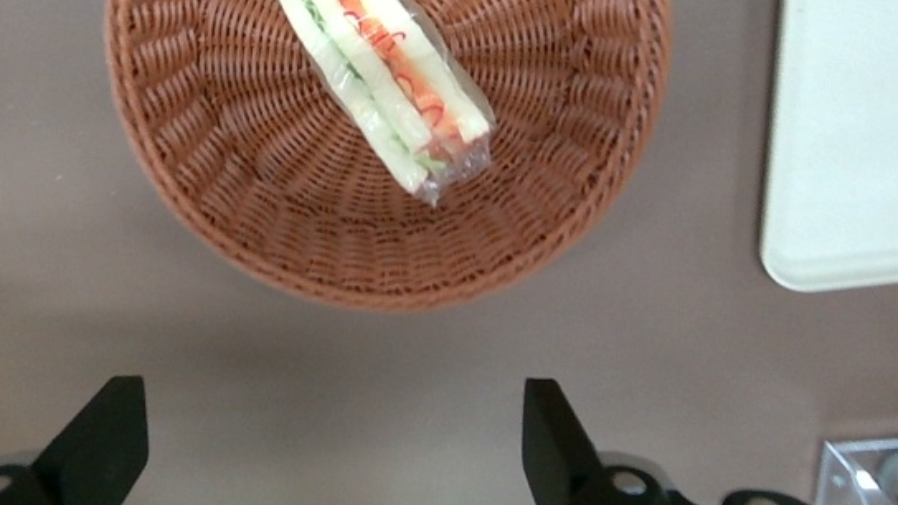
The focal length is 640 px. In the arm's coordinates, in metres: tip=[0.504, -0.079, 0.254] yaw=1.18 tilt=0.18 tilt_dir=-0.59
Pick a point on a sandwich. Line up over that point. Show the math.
Sandwich: pixel (378, 61)
Going straight down, the gripper lands at: (379, 129)
Error right in the picture ≈ 0.004 m
Error up in the picture ≈ 0.058 m
Picture right, in the arm's axes = (cos(yaw), sin(yaw)) = (cos(1.18), sin(1.18)) = (0.381, 0.925)
Picture up, in the arm's axes = (-sin(yaw), cos(yaw)) = (-0.925, 0.381)
Move = error right * picture right + error up * picture up = 0.004 * (0.381, 0.925) + 0.058 * (-0.925, 0.381) = (-0.052, 0.026) m
New position = tip + move = (0.504, -0.079) + (-0.052, 0.026) = (0.452, -0.053) m
Length of the move = sqrt((-0.052)^2 + 0.026^2) = 0.058 m
Already lined up (within 0.02 m)? 0.058 >= 0.02, so no
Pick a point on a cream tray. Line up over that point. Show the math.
Cream tray: pixel (847, 76)
Going straight down, the gripper lands at: (379, 129)
Error right in the picture ≈ 0.281 m
Error up in the picture ≈ 0.031 m
Picture right, in the arm's axes = (cos(yaw), sin(yaw)) = (cos(1.18), sin(1.18)) = (0.381, 0.925)
Picture up, in the arm's axes = (-sin(yaw), cos(yaw)) = (-0.925, 0.381)
Move = error right * picture right + error up * picture up = 0.281 * (0.381, 0.925) + 0.031 * (-0.925, 0.381) = (0.078, 0.272) m
New position = tip + move = (0.504, -0.079) + (0.078, 0.272) = (0.582, 0.193) m
Length of the move = sqrt(0.078^2 + 0.272^2) = 0.283 m
Already lined up (within 0.02 m)? 0.283 >= 0.02, so no
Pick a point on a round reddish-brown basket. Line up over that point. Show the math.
Round reddish-brown basket: pixel (185, 190)
Going straight down, the gripper lands at: (379, 129)
Error right in the picture ≈ -0.109 m
Error up in the picture ≈ -0.023 m
Picture right, in the arm's axes = (cos(yaw), sin(yaw)) = (cos(1.18), sin(1.18)) = (0.381, 0.925)
Picture up, in the arm's axes = (-sin(yaw), cos(yaw)) = (-0.925, 0.381)
Move = error right * picture right + error up * picture up = -0.109 * (0.381, 0.925) + (-0.023) * (-0.925, 0.381) = (-0.020, -0.110) m
New position = tip + move = (0.504, -0.079) + (-0.020, -0.110) = (0.484, -0.189) m
Length of the move = sqrt((-0.020)^2 + (-0.110)^2) = 0.112 m
Already lined up (within 0.02 m)? 0.112 >= 0.02, so no
